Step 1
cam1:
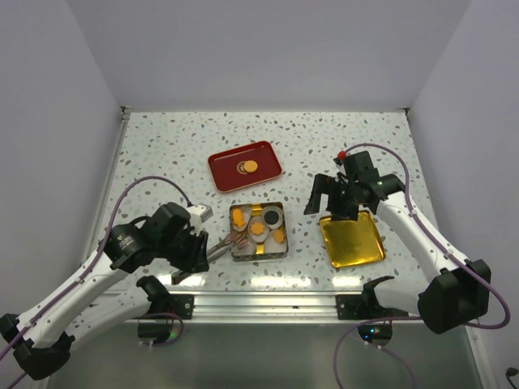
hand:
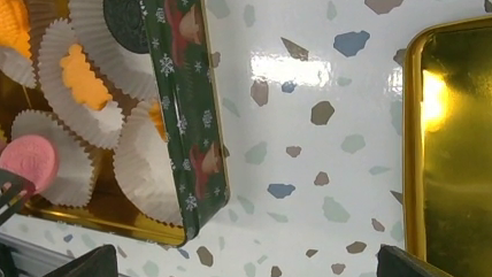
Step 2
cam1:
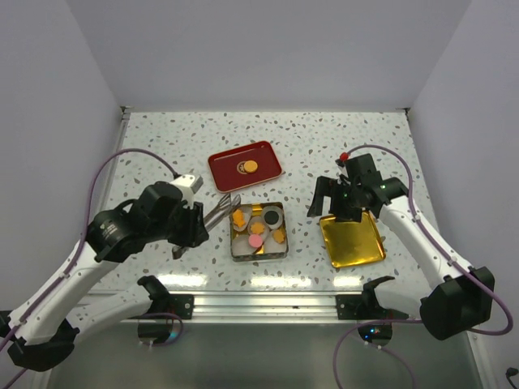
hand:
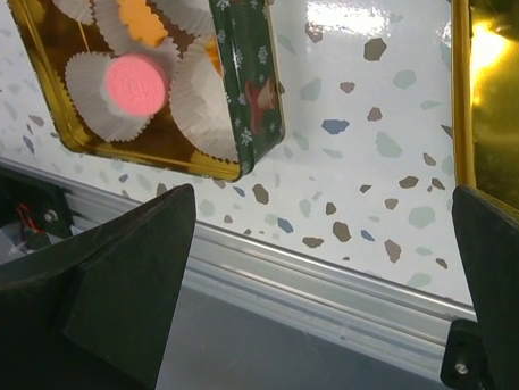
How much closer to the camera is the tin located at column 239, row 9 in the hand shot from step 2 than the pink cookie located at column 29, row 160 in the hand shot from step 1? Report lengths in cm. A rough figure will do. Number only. 7
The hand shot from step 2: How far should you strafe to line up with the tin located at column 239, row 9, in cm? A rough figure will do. left 5
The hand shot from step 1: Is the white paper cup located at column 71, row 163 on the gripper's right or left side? left
